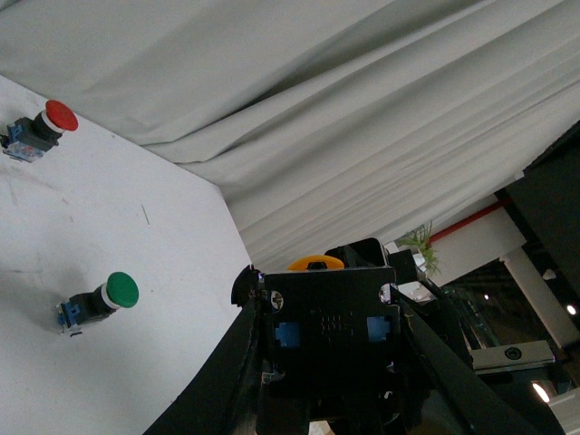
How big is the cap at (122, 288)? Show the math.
True size ≈ 3.4 cm
Edge pixels: (122, 272), (122, 306)
Size in the image = 306 − 272 = 34 px
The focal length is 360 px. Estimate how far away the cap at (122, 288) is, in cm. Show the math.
Depth = focal length × true size / size in the image = 360 × 3.4 / 34 = 36.0 cm
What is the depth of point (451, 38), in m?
0.711
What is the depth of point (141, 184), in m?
0.618
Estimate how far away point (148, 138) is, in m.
0.649
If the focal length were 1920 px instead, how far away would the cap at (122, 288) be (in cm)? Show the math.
Depth = focal length × true size / size in the image = 1920 × 3.4 / 34 = 192.0 cm
